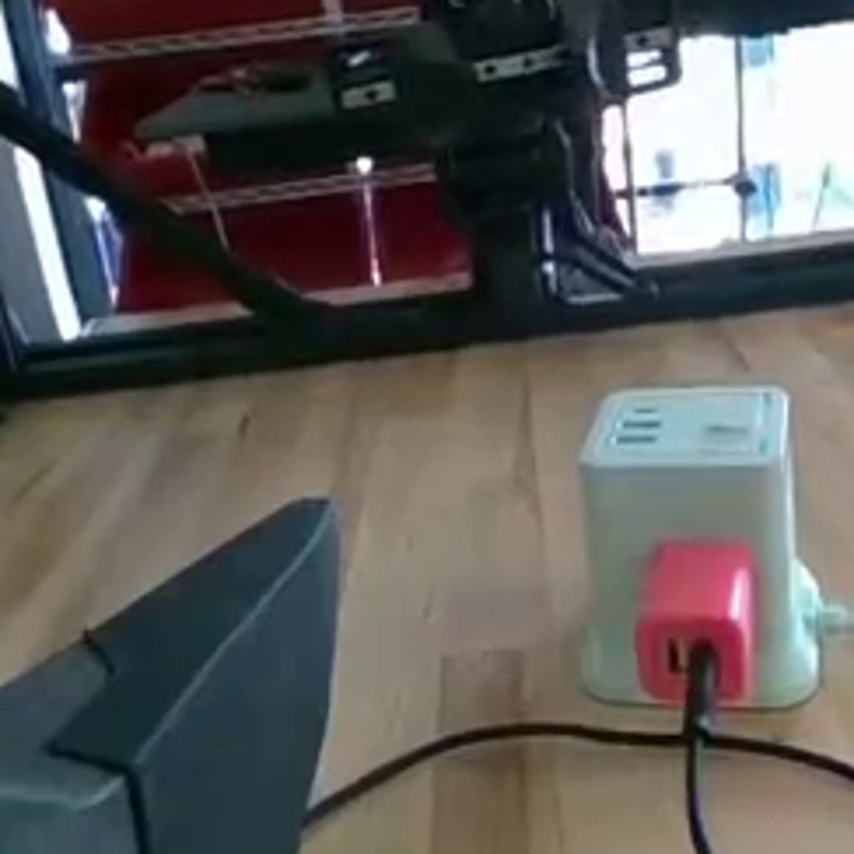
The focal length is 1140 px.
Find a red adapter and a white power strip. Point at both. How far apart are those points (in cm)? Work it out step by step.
Red adapter: at (691, 614), depth ≈ 32.9 cm
White power strip: at (684, 456), depth ≈ 36.1 cm
Gap across the image ≈ 4.3 cm
Depth gap = 36.1 − 32.9 = 3.2 cm
Straight-line distance = √(gap across the image² + depth gap²) = √(4.3² + 3.2²) = 5.4 cm
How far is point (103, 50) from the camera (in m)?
2.281
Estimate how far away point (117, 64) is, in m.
2.297
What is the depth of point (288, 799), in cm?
9.1
